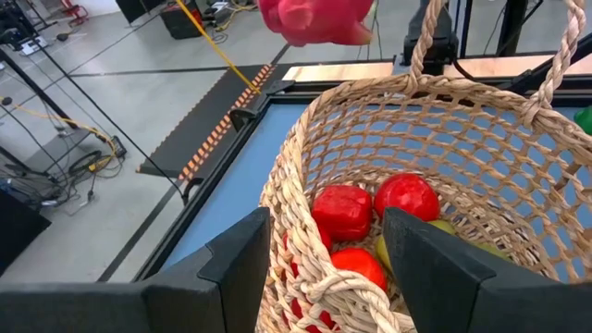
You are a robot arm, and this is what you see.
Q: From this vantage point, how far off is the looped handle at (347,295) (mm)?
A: Approximately 172mm.
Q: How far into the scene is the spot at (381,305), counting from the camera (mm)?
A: It's 152mm away.
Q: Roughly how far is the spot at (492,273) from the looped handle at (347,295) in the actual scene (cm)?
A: Straight line: 12.4cm.
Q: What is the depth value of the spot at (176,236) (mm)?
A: I'd say 522mm.
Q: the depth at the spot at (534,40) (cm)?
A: Its depth is about 203.0cm.
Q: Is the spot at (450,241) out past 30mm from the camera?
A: yes
